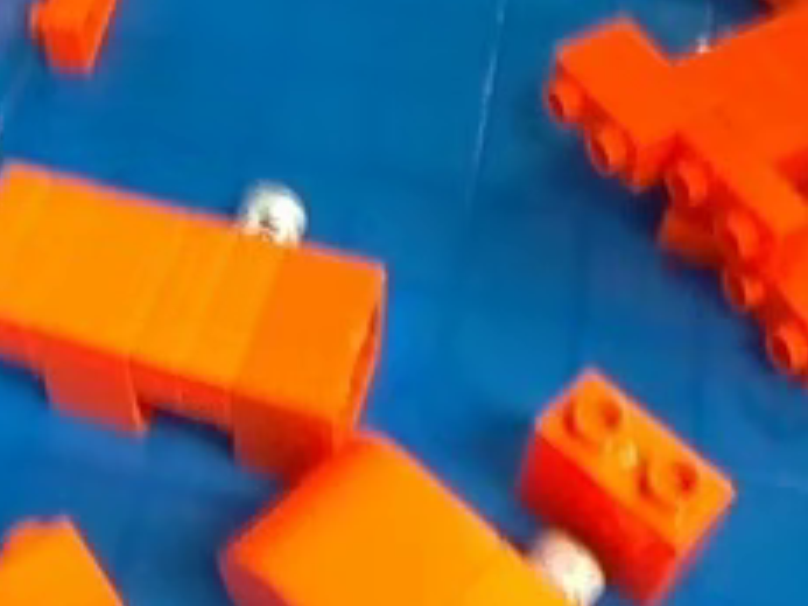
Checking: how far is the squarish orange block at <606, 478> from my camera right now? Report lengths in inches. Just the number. 8.4
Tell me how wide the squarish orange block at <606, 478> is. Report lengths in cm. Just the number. 3.0
